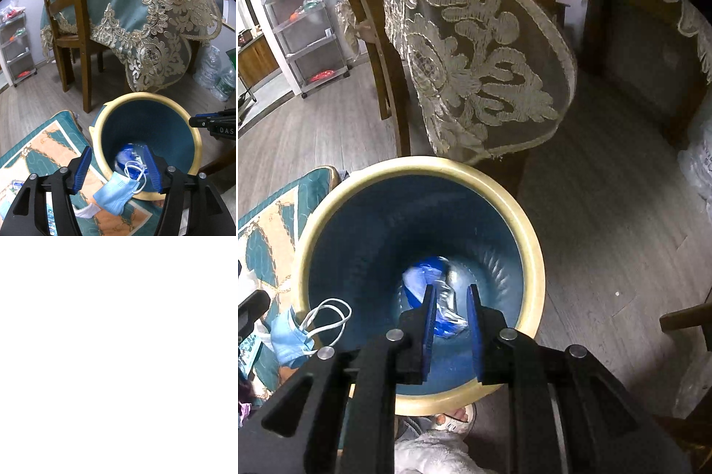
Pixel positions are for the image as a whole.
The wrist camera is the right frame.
closest to lens, the spot at pixel (553, 92) or the spot at pixel (289, 342) = spot at pixel (553, 92)
closest to lens, the spot at pixel (461, 63) or the spot at pixel (312, 194) = spot at pixel (461, 63)
closest to lens, the spot at pixel (355, 301) or the spot at pixel (367, 98) = spot at pixel (355, 301)
